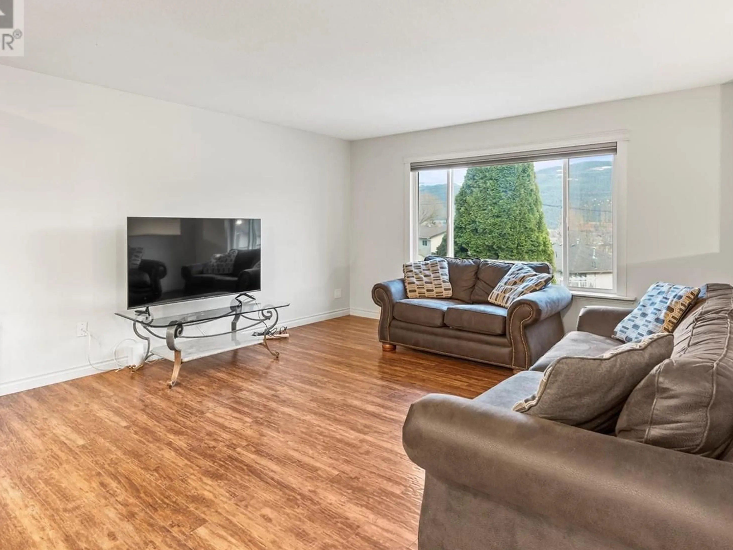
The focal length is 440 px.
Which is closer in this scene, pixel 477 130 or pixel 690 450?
pixel 690 450

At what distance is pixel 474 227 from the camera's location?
5236 mm

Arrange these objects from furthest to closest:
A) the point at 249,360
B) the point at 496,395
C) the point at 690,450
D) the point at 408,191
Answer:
the point at 408,191
the point at 249,360
the point at 496,395
the point at 690,450

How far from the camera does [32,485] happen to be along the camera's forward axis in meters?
2.30

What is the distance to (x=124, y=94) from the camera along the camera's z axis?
3991 millimetres

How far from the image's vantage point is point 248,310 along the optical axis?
4339mm

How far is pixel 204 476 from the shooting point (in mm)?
2326

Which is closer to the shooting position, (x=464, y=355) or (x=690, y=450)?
(x=690, y=450)

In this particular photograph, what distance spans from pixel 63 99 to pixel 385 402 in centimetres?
357

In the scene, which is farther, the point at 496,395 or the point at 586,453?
the point at 496,395

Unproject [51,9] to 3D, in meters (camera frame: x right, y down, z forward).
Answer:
(-1.73, -1.47, 2.42)

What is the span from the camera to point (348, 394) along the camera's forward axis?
3.37m

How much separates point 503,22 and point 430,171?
122 inches

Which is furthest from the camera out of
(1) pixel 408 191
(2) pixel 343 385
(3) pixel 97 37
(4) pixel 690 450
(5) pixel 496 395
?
(1) pixel 408 191

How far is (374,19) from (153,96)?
264 cm

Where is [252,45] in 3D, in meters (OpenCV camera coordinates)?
(-0.75, -1.54, 2.85)

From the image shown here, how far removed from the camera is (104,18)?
8.24ft

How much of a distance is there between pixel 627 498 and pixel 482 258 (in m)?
4.22

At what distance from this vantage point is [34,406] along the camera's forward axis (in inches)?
130

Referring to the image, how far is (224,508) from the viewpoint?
2053mm

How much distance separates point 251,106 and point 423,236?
2.61 meters

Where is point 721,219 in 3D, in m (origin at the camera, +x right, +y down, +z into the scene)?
(3.03, -0.48, 3.50)

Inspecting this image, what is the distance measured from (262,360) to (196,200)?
1793 millimetres
